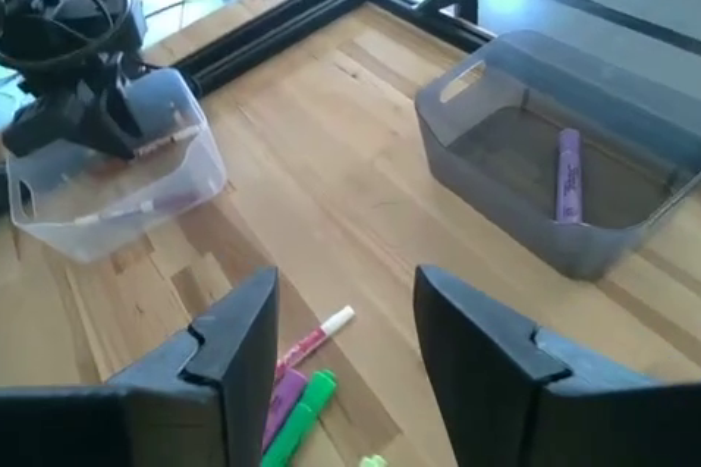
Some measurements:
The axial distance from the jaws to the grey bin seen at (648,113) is 0.280 metres.
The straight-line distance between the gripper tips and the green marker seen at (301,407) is 0.255 metres.
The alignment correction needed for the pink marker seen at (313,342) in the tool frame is 0.006 metres left and 0.174 metres down.
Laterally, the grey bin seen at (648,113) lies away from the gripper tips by 0.259 metres right.
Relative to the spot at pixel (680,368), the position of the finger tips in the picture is higher.
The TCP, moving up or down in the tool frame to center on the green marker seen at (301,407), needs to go 0.193 metres down.
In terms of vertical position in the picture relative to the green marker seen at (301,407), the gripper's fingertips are further up.
